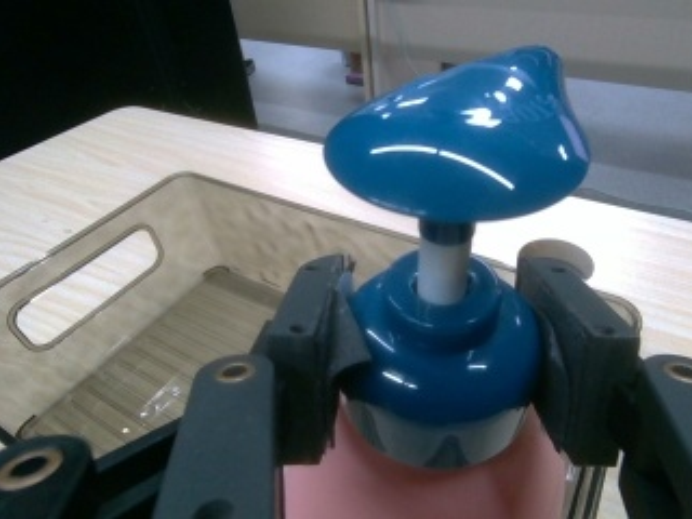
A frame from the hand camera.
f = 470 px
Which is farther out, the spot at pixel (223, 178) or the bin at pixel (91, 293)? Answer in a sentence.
Seen from the camera, of the spot at pixel (223, 178) and the bin at pixel (91, 293) the further one is the spot at pixel (223, 178).
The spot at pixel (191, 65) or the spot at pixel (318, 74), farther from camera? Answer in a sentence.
Of the spot at pixel (191, 65) and the spot at pixel (318, 74), the one sitting further away is the spot at pixel (318, 74).
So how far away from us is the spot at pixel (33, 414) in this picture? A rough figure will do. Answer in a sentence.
The range from the camera to the spot at pixel (33, 414) is 26 cm.
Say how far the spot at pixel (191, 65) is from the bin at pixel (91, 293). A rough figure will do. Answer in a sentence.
The bin at pixel (91, 293) lies at a distance from the spot at pixel (191, 65) of about 125 cm.
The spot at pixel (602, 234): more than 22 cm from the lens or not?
Yep.
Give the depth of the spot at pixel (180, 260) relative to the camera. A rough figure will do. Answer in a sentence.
The distance from the camera to the spot at pixel (180, 260) is 31 cm.
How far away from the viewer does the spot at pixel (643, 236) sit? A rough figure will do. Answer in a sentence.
From the lens, the spot at pixel (643, 236) is about 32 cm away.
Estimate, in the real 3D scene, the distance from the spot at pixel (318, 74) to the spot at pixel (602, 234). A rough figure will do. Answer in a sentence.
The distance from the spot at pixel (318, 74) to the spot at pixel (602, 234) is 243 cm.
